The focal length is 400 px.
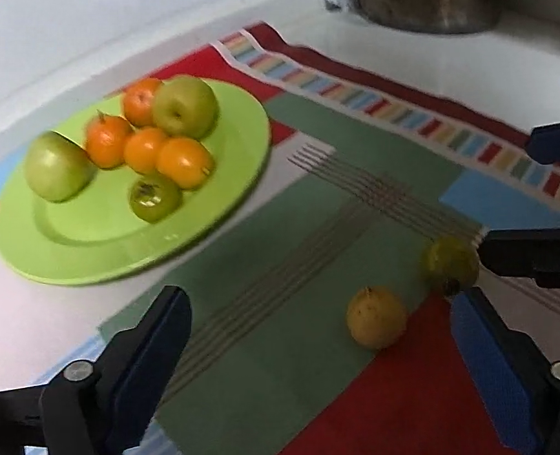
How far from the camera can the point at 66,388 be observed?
70 mm

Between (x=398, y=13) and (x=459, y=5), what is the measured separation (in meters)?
0.073

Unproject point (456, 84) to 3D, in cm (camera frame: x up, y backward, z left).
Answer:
(12.5, -30.9, -15.6)

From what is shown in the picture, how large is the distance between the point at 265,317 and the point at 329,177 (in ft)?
0.342

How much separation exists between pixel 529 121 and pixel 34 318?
14.79 inches

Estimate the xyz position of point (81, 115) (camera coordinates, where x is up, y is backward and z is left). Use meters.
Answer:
(0.098, -0.323, 0.186)

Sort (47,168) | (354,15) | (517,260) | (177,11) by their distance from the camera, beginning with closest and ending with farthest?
(517,260)
(47,168)
(177,11)
(354,15)

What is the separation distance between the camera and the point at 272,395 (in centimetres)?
15.9

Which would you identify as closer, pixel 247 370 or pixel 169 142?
pixel 247 370

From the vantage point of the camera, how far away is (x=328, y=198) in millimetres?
234

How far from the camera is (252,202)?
9.54 inches

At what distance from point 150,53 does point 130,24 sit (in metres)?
0.039

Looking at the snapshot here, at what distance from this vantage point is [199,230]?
206mm

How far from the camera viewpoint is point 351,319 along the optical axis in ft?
0.525

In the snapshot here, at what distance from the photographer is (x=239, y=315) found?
18.9 cm

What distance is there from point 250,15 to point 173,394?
411 mm

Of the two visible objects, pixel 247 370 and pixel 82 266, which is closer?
pixel 247 370

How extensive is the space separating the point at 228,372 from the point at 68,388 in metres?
0.106

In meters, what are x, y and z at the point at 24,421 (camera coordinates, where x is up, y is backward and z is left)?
(-0.042, -0.064, 0.055)

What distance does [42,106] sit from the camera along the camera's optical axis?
316 mm

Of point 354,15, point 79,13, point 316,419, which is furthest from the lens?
point 354,15

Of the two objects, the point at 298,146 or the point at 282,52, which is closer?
the point at 298,146

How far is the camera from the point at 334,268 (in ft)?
0.655
